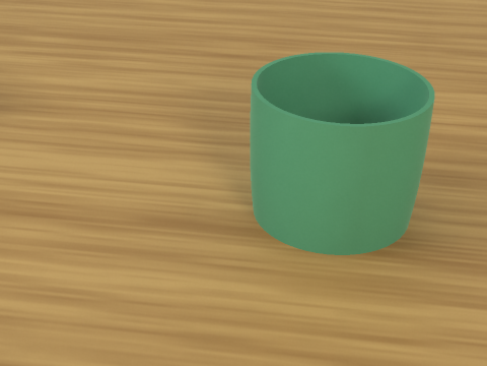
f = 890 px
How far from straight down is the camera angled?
60°
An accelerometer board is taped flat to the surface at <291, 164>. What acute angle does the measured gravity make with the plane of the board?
1°
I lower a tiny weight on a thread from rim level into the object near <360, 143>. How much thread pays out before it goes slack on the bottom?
36 millimetres
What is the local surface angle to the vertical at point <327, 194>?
2°
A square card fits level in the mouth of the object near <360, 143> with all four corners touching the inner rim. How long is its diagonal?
50 millimetres
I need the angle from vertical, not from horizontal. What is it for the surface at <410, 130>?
0°
